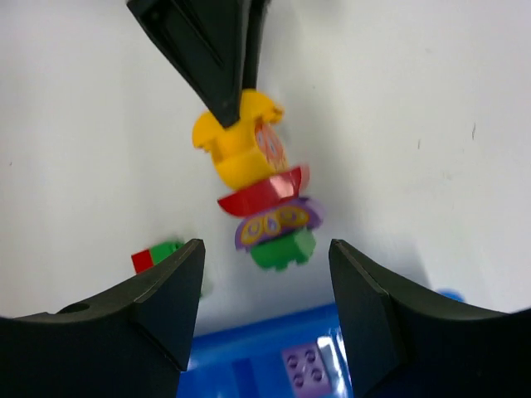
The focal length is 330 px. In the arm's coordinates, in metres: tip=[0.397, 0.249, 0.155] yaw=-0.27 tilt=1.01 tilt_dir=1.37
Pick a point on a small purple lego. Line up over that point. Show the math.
Small purple lego: at (303, 362)
Going straight down, the gripper lands at: (277, 251)
Offset right in the picture ~ 0.014 m
Offset up in the picture ~ -0.095 m
Picture right, in the arm's axes = (cos(yaw), sin(yaw)) = (cos(-0.27), sin(-0.27)) = (0.964, -0.267)
Picture up, in the arm's axes = (-sin(yaw), cos(yaw)) = (0.267, 0.964)
Move = offset right * picture right + offset up * picture up = 0.014 * (0.964, -0.267) + (-0.095) * (0.267, 0.964) = (-0.012, -0.095) m
New position = tip + move = (0.397, 0.249) + (-0.012, -0.095) = (0.385, 0.154) m
Length of the move = sqrt((-0.012)**2 + (-0.095)**2) = 0.096 m
Lined up before moving (within 0.02 m)? 0.096 >= 0.02, so no
